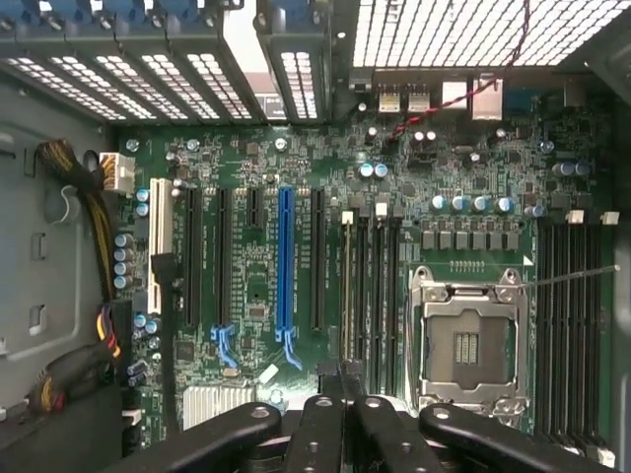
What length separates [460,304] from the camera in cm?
24.3

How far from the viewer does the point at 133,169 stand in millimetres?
256

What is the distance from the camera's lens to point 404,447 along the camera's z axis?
3.28 inches

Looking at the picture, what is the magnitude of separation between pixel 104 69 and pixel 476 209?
21.6 centimetres

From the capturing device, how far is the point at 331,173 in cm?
25.3

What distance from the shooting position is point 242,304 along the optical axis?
255 mm

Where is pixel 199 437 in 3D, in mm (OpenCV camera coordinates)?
(-26, 45, 89)

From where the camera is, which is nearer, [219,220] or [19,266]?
[19,266]

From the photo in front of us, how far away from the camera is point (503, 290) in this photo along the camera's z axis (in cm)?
24.1

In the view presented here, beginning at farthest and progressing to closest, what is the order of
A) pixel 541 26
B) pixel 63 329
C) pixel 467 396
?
1. pixel 467 396
2. pixel 63 329
3. pixel 541 26

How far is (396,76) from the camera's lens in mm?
224

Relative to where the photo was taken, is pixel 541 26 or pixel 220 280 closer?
pixel 541 26

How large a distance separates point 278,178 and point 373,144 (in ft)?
0.215

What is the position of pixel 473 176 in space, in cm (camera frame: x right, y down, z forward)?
(10.2, -4.1, 24.8)

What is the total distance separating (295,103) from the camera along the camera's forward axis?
21.9 cm

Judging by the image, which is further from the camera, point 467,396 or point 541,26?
point 467,396

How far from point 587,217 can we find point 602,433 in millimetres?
135

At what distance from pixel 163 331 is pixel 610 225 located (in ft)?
0.956

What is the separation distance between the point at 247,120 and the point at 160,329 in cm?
14.5

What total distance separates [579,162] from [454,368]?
0.153 meters

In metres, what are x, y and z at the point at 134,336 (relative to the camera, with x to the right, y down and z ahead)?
(-0.115, 0.061, 0.246)

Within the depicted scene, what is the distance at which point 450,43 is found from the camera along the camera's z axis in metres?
0.189

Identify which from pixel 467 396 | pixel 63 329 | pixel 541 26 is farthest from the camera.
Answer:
pixel 467 396
